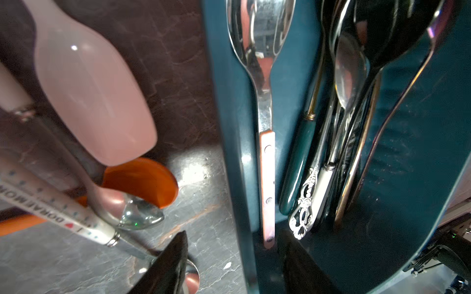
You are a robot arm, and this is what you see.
Work out how much the end effector should move sideways and vertically to point at the white handle seen at (267, 136). Answer in cm.
Answer: 2.4 centimetres right and 4.1 centimetres up
Would the white handle seen at (267, 136) remain out ahead of the end effector after it moves 2 centimetres forward? Yes or no?
Answer: Yes
Would the spoon seen at (259, 20) remain out ahead of the end effector after it moves 2.3 centimetres forward? Yes or no?
Answer: Yes
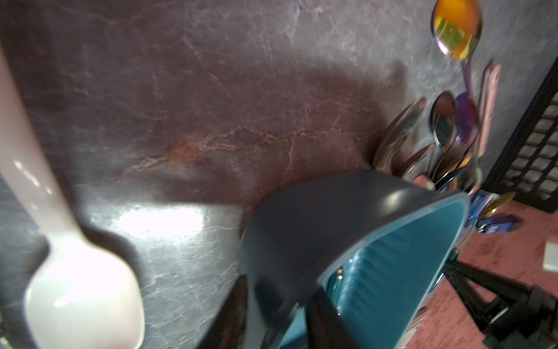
Work out how much the end effector should move sideways and vertically to point at the white plastic spoon. Answer in cm.
Answer: 8.5 centimetres left and 0.0 centimetres down
